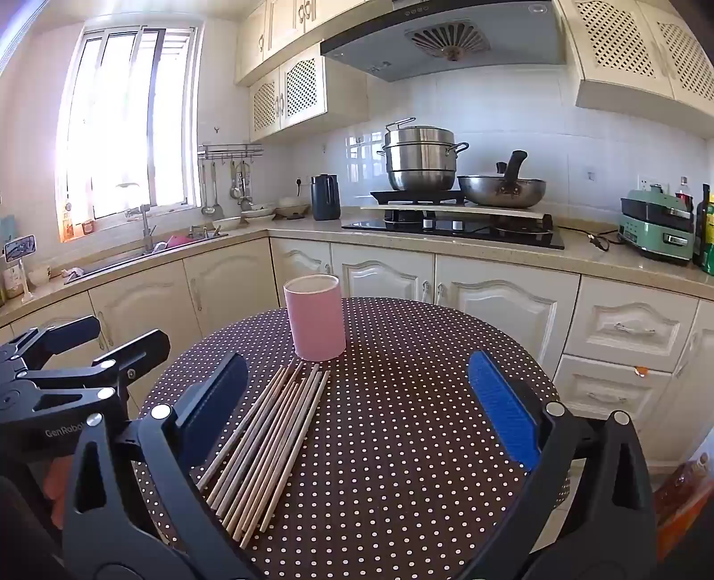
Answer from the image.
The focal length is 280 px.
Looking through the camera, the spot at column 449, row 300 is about 0.761 metres away.
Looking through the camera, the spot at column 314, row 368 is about 0.367 metres away.
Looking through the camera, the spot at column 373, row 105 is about 1.329 metres away.
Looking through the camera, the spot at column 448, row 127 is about 1.128 metres away.
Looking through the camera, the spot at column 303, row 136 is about 1.609 metres away.
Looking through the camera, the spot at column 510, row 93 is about 0.877 metres away.
